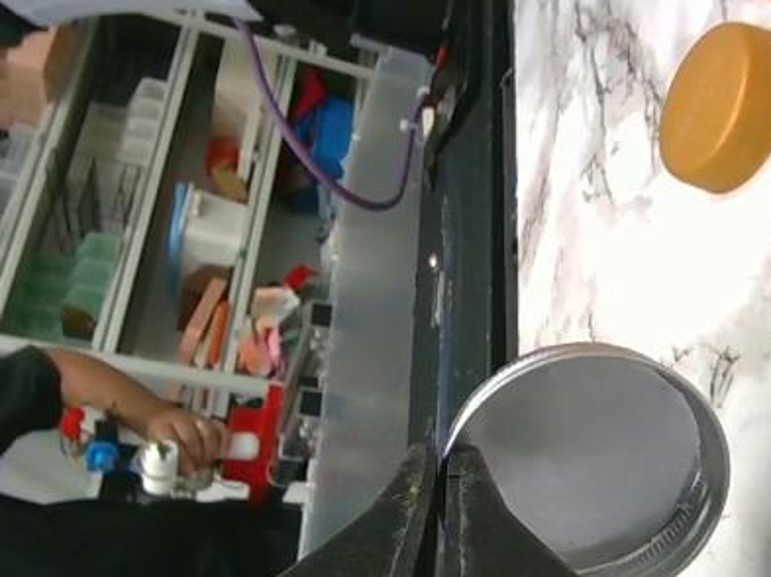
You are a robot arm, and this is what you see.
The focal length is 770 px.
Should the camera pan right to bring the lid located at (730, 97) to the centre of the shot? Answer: yes
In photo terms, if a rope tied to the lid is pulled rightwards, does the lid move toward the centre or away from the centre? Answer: away from the centre
